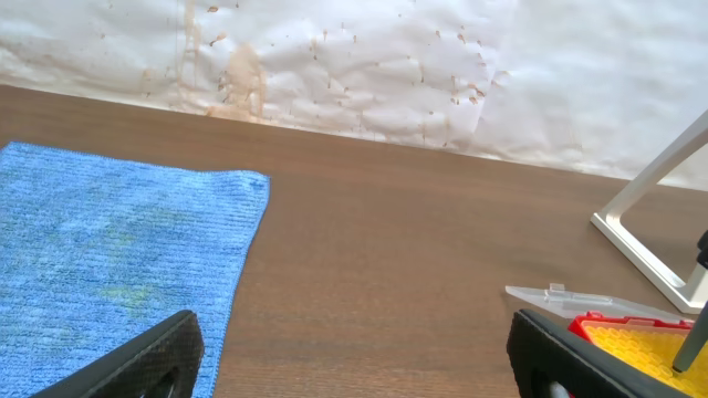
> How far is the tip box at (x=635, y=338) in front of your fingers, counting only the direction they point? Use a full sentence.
The axial distance from the jaws to the tip box at (x=635, y=338) is 15.0 cm.
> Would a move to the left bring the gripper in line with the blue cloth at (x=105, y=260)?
Yes.
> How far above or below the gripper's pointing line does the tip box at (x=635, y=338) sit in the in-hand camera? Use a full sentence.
The end-effector-frame vertical offset from the gripper line to the tip box at (x=635, y=338) comes out to 15.4 cm down.
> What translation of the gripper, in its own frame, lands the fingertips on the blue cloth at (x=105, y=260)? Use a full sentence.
In the end effector's own frame, reaching the blue cloth at (x=105, y=260) takes a move of 21.2 cm left, 10.3 cm down and 16.0 cm forward.
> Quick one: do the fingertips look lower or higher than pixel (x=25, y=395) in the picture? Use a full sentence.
The fingertips are higher in the picture.
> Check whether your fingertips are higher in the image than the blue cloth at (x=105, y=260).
No.
